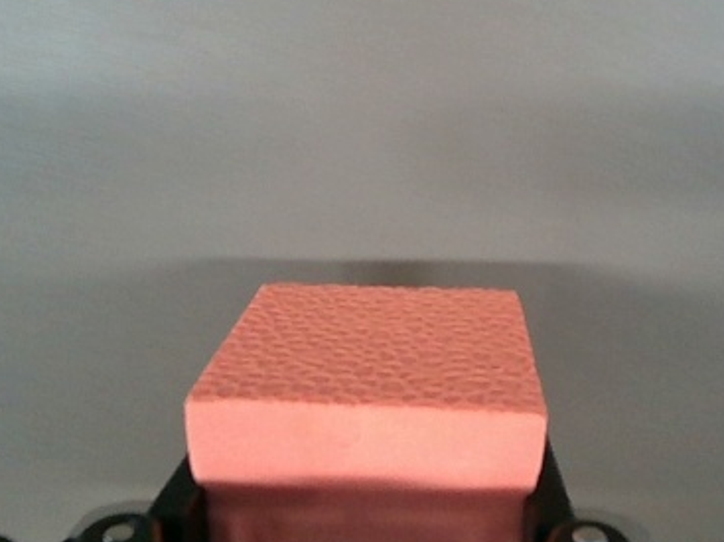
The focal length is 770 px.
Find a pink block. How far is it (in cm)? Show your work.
Position in the image: (369, 418)
Edge pixels: (194, 474), (537, 474)
Apparent size = 537 - 194 = 343 px
Real size ~ 5.9 cm
Distance from the camera = focal length * real size / apparent size = 770 * 5.9 / 343 = 13.2 cm
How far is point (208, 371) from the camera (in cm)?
13.3
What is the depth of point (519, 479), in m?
0.128
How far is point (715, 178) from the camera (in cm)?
22.0
